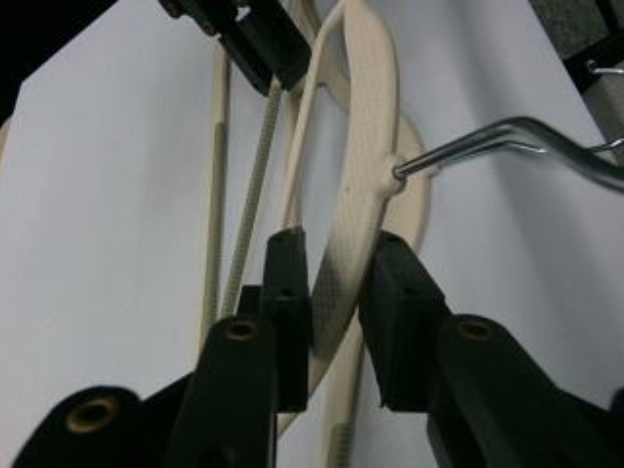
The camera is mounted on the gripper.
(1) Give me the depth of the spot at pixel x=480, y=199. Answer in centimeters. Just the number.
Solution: 17.2
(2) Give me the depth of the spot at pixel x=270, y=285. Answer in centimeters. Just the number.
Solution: 8.1
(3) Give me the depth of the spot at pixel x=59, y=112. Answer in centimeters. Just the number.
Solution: 42.2
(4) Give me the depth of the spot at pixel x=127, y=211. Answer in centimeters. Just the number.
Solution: 29.8
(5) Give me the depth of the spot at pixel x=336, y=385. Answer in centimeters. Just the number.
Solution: 17.3
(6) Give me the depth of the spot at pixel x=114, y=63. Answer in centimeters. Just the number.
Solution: 39.4
